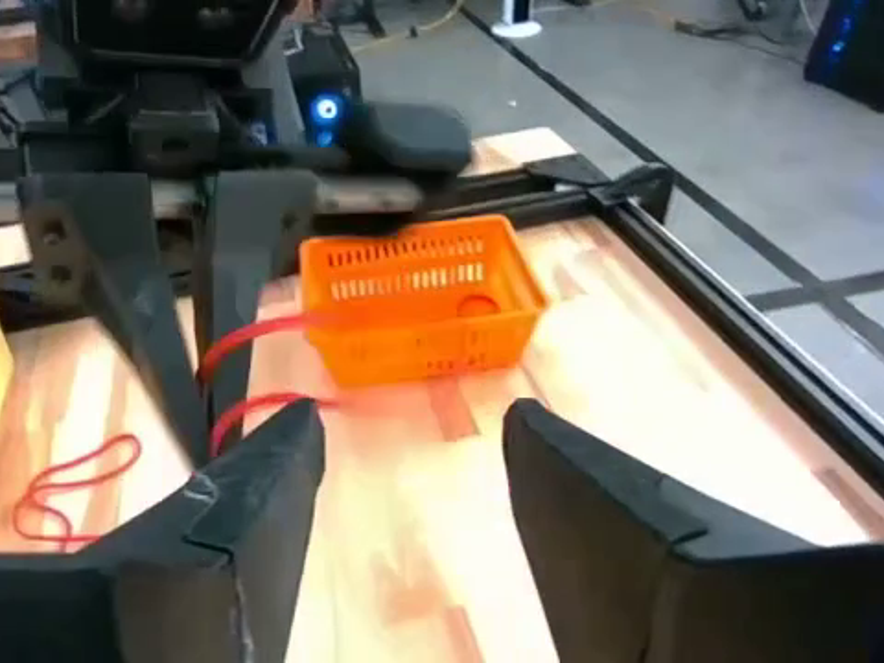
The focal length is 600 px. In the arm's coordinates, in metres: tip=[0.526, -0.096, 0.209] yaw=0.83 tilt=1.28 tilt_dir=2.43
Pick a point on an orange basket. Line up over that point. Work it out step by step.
Orange basket: at (428, 295)
Spot straight below the gripper: below the image
Gap right in the image ≈ 0.020 m
Gap up in the image ≈ 0.308 m
Image right, in the arm's axes = (cos(yaw), sin(yaw)) = (cos(0.83), sin(0.83)) = (0.675, 0.738)
Image up, in the arm's axes = (-sin(yaw), cos(yaw)) = (-0.738, 0.675)
Move = gap right · image right + gap up · image up = 0.020 · (0.675, 0.738) + 0.308 · (-0.738, 0.675) = (-0.214, 0.223) m
Goal = tip + move = (0.526, -0.096) + (-0.214, 0.223) = (0.312, 0.127) m
Length of the move = √((-0.214)² + 0.223²) = 0.309 m
Lined up before the move (within 0.02 m)? 0.309 ≥ 0.02, so no
